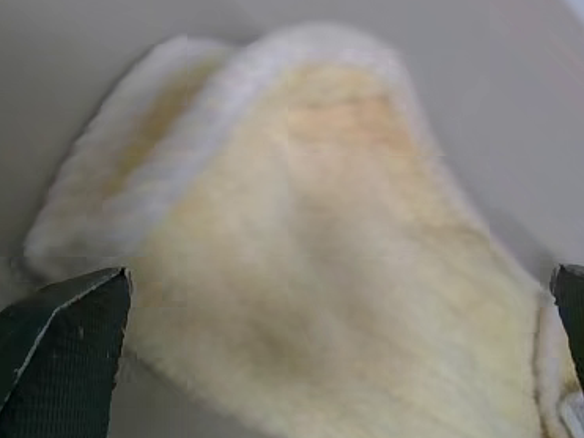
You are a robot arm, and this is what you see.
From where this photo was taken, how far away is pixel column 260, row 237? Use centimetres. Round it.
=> Maybe 14 centimetres.
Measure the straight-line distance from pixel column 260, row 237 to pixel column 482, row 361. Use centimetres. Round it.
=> I'd say 10 centimetres.
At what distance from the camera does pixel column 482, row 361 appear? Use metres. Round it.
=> 0.20 metres, roughly.
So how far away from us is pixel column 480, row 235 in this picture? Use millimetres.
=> Estimated at 218 millimetres.
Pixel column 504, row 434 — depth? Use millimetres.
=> It's about 197 millimetres away.
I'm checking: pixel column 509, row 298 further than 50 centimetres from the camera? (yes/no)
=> no
